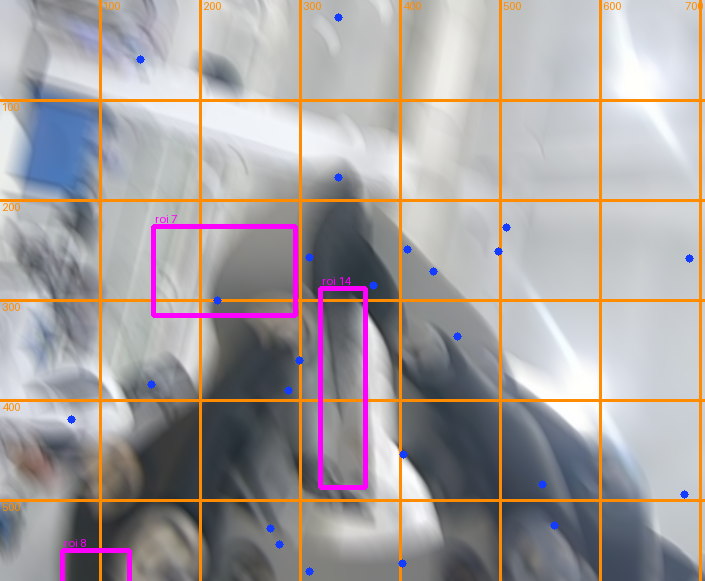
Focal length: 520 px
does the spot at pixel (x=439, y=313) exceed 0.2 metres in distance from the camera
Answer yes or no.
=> No
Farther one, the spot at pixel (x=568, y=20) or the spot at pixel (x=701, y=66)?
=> spot at pixel (x=568, y=20)
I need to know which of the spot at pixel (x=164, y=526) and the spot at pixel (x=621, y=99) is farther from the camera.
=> spot at pixel (x=621, y=99)
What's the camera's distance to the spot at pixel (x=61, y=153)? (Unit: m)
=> 5.94
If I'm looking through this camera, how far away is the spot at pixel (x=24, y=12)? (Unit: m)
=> 4.45
